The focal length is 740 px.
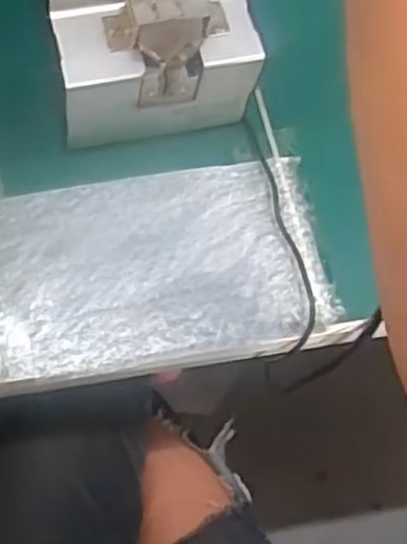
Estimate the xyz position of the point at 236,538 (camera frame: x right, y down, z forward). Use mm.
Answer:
(23, 205, 602)

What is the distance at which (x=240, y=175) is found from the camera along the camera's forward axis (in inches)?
19.59

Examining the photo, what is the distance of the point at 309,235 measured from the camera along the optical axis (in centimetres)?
49.2

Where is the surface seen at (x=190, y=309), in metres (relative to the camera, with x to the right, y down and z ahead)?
(-0.009, 0.022, 0.457)

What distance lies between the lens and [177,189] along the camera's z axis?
48.6 centimetres

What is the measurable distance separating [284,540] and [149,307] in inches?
34.12

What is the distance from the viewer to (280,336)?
0.47 metres

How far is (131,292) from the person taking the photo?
45.7 centimetres

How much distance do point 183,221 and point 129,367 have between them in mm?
102

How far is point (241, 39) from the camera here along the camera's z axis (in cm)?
44.0

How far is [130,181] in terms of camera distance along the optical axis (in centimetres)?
48.2

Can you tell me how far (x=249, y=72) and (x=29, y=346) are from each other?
0.21 metres

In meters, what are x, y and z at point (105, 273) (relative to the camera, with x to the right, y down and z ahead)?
(-0.061, 0.001, 0.458)

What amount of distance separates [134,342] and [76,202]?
0.10 m

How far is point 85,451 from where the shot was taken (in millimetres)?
542

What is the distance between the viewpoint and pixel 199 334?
451 millimetres

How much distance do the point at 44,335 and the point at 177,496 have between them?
0.21 meters

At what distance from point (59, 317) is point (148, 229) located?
8.1cm
